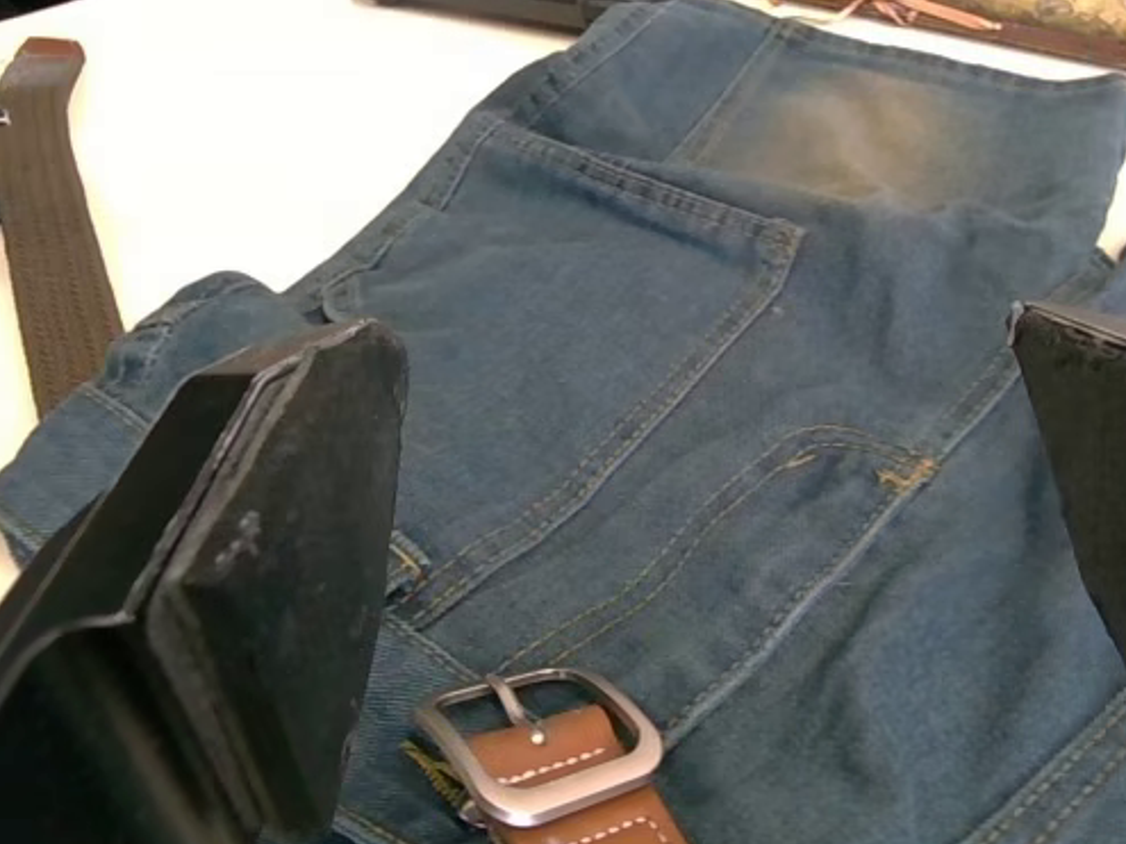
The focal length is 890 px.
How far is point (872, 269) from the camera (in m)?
0.326
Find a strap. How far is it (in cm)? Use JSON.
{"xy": [67, 310], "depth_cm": 31.5}
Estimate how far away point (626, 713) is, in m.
0.173
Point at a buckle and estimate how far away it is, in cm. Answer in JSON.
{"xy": [522, 806], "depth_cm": 15.1}
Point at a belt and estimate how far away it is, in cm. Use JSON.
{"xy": [572, 811], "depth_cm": 15.3}
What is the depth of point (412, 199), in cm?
37.4
